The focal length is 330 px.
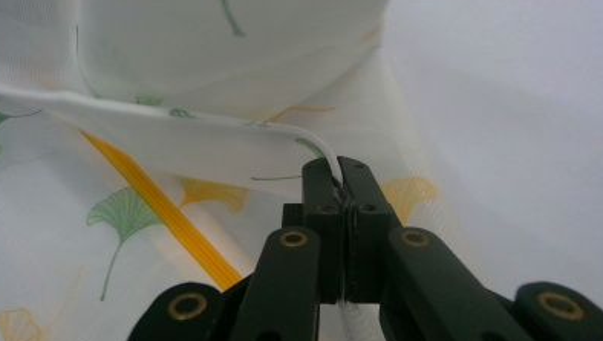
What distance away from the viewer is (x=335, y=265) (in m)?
0.09

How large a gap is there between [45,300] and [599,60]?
34.0cm

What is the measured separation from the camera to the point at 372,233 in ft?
0.28

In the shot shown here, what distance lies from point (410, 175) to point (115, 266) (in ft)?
0.54

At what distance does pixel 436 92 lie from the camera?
20.5cm

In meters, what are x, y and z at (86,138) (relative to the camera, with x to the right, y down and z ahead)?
(-0.137, -0.020, 0.211)

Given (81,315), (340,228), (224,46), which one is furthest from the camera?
(224,46)

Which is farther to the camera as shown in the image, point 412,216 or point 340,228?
point 412,216

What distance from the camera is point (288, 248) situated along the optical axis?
0.07 meters

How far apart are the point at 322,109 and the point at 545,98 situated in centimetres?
13.2

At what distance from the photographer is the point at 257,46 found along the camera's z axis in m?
0.20

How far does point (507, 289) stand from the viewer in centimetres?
15.0

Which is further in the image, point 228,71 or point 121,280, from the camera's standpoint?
point 228,71

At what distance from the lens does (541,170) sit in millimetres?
175

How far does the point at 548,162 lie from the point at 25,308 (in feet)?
0.92

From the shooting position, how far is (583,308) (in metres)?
0.06

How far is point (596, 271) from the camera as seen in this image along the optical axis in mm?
150

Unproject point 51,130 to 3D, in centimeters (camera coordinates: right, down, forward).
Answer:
(-16.2, -2.6, 21.5)

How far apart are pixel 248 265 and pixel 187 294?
10.6cm

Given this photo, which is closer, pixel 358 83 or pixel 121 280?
pixel 121 280

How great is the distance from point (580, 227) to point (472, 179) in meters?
0.05

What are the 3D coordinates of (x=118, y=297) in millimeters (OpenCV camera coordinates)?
(-91, 63, 166)

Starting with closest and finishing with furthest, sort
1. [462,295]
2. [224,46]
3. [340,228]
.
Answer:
[462,295]
[340,228]
[224,46]
